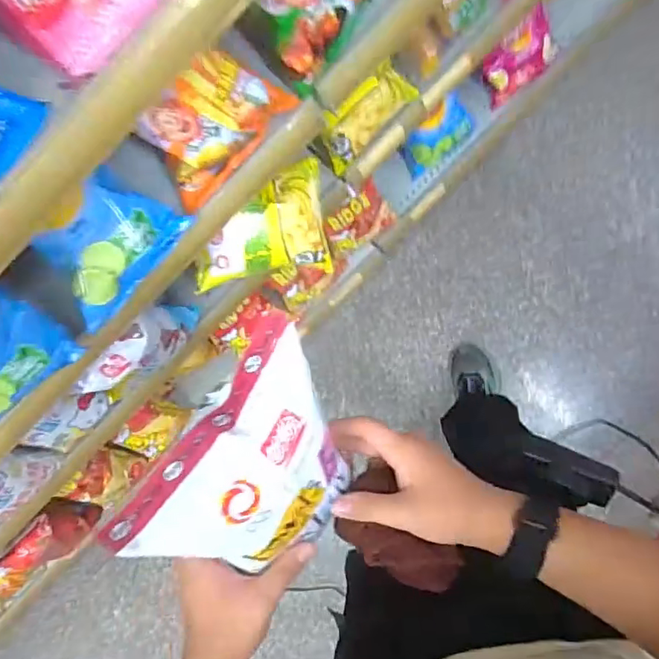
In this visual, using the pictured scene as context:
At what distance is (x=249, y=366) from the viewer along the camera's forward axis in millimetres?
357

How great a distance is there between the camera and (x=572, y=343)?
1.27 m

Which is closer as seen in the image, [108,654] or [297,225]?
[297,225]

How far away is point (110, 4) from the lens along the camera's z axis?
1.116ft

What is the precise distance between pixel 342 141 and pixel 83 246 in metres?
0.42

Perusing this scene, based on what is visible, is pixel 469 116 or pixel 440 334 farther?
pixel 440 334

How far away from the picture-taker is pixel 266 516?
345 mm

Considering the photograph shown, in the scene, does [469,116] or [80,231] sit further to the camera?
[469,116]

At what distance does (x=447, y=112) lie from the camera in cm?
107.3

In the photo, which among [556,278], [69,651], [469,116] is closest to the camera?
[469,116]

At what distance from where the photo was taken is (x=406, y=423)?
4.351ft

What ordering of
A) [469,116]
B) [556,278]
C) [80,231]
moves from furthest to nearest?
[556,278], [469,116], [80,231]

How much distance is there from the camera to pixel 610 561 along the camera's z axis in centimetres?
36.9

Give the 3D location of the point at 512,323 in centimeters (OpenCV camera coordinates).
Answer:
(42.7, -1.1, 129.4)

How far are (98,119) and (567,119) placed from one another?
1163mm

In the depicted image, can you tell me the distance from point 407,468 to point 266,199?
0.48 meters

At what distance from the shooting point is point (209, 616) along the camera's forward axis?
0.38m

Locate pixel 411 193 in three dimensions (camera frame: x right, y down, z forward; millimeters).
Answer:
(173, -286, 1184)

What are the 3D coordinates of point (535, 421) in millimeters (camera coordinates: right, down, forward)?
(476, 217, 1275)

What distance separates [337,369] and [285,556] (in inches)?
36.64

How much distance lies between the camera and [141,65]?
36.7 centimetres

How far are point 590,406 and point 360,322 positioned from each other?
0.56 meters

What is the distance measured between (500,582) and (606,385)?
853 millimetres
